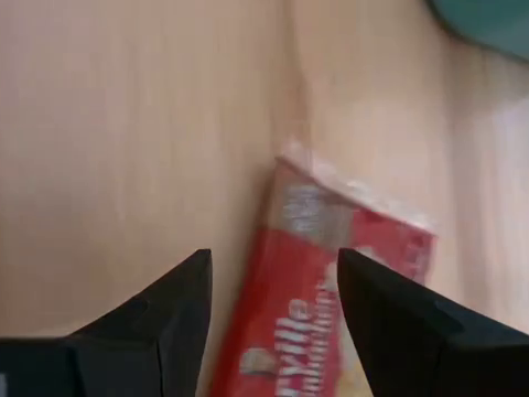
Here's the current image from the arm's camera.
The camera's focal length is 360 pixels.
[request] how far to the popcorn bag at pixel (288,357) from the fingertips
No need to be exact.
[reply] The fingertips are 6 cm from the popcorn bag at pixel (288,357).
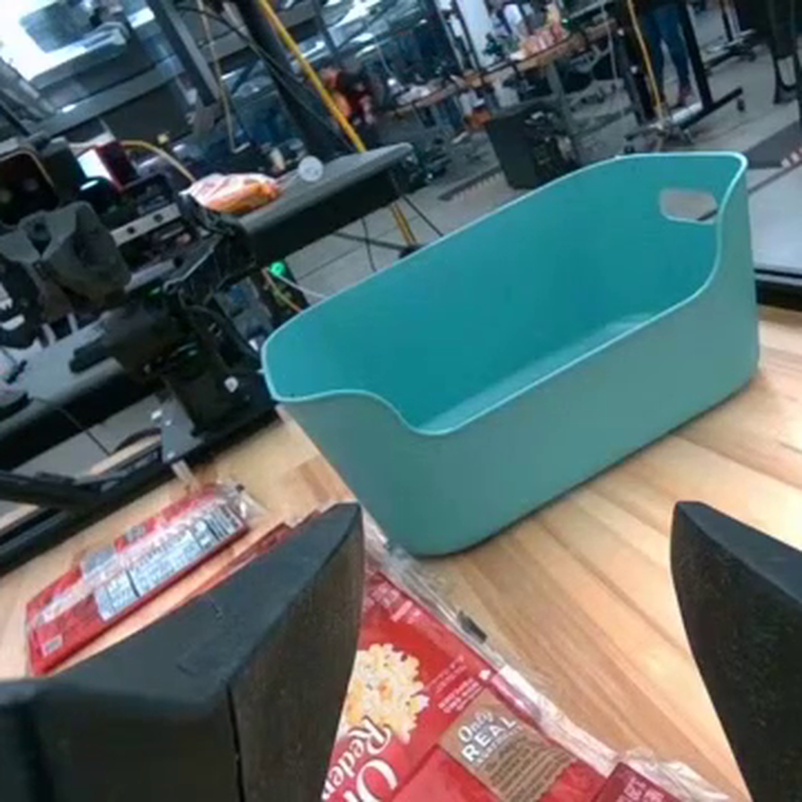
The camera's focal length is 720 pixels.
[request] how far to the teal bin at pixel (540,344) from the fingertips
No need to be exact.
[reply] The fingertips are 43 cm from the teal bin at pixel (540,344).
